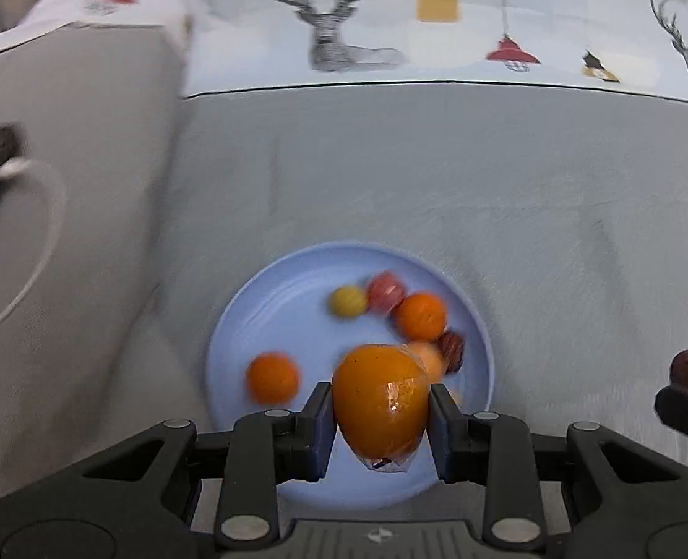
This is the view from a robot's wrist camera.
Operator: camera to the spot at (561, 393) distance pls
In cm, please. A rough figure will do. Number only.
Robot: 31
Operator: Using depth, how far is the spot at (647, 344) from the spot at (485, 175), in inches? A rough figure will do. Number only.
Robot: 9
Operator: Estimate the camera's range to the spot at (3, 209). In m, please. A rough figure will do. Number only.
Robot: 0.23
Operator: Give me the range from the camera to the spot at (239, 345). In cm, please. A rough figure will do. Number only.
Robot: 33
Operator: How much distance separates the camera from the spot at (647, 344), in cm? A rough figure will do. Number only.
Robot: 33
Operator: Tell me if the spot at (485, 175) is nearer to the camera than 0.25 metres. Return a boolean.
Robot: False
